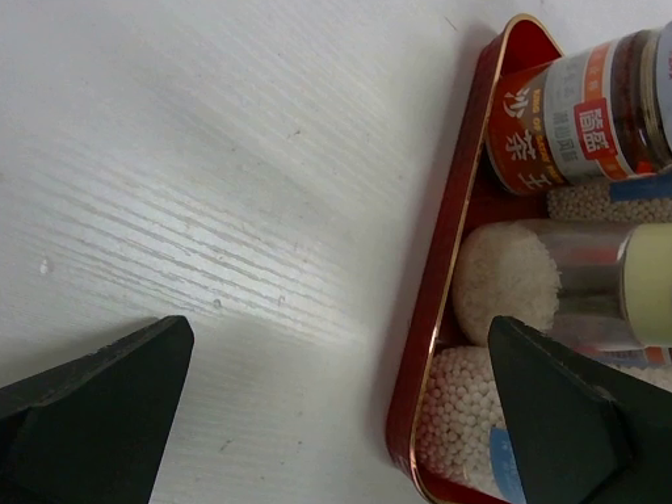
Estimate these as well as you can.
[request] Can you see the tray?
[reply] yes
